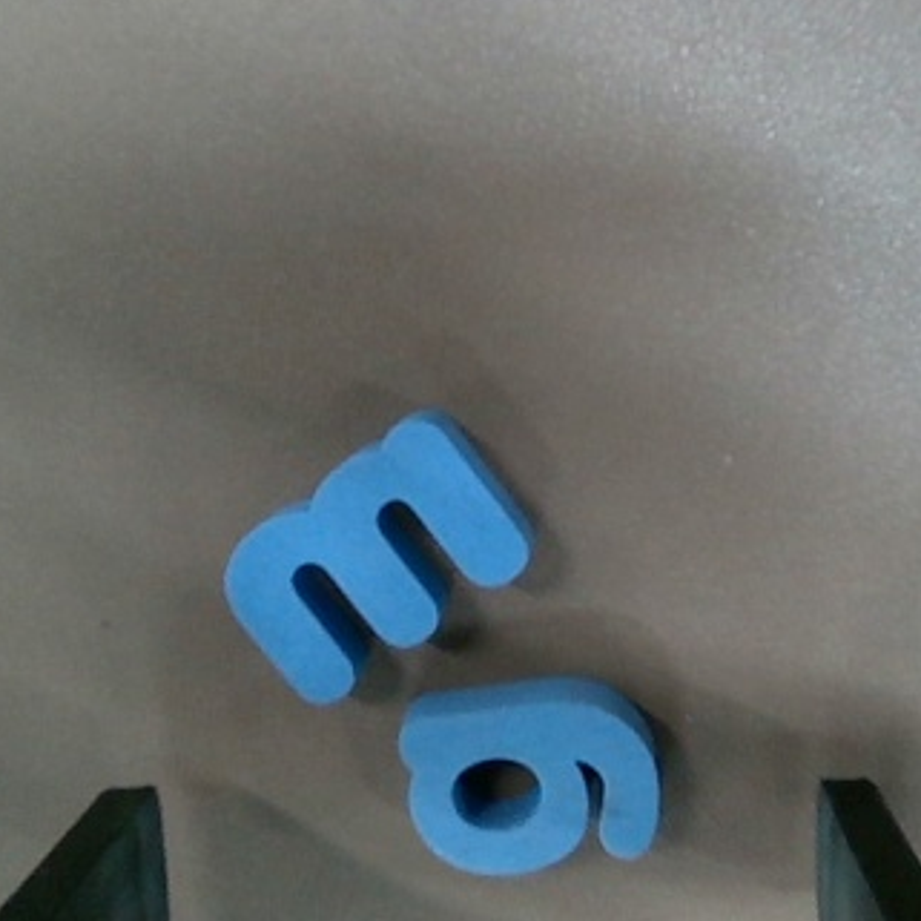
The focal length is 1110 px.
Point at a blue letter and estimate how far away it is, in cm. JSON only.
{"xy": [563, 730], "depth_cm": 14.2}
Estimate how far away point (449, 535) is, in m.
0.138
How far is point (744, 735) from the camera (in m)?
0.149
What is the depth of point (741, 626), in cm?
14.7
